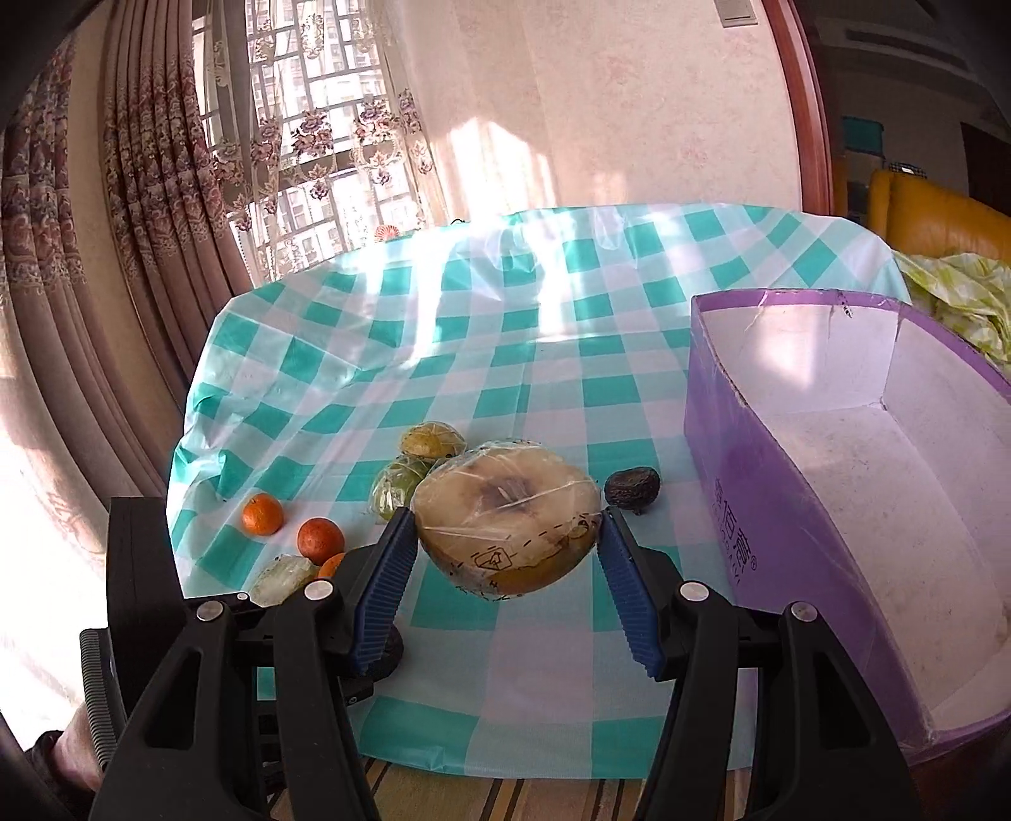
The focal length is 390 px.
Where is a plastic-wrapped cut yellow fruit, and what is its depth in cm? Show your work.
Pixel: (429, 440)
Edge pixels: (400, 449), (461, 434)
Size in pixels = sqrt((461 - 400)^2 + (449 - 434)^2) = 63 px
Real size ≈ 5.1 cm
Depth = focal length * real size / size in pixels = 390 * 5.1 / 63 = 31.6 cm
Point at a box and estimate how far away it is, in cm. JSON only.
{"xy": [826, 437], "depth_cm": 25.8}
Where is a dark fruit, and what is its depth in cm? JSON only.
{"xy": [633, 489], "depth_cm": 24.2}
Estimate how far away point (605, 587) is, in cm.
21.6
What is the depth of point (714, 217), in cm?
52.4
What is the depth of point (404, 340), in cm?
62.2
